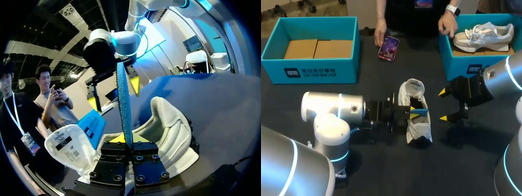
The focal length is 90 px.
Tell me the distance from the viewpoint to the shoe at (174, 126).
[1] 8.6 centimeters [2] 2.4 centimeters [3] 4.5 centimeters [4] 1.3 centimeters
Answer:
1
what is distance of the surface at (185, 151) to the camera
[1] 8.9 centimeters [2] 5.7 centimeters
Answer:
1
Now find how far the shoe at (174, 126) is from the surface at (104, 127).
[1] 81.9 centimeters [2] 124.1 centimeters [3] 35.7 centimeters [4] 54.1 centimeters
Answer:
4
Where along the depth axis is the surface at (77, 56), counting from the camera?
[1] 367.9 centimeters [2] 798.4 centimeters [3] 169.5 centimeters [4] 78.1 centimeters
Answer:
1
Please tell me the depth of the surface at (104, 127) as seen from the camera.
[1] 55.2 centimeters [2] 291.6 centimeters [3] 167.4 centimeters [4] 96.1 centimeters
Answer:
1
